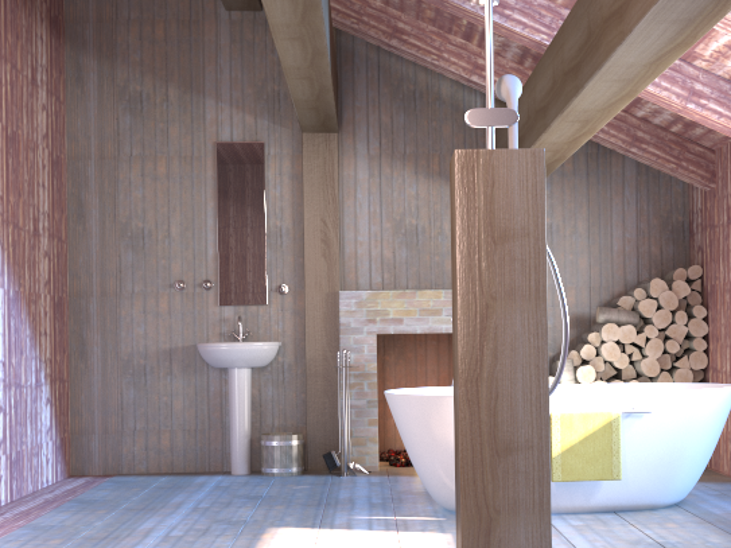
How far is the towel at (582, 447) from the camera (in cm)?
612.3
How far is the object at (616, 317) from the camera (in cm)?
852.9
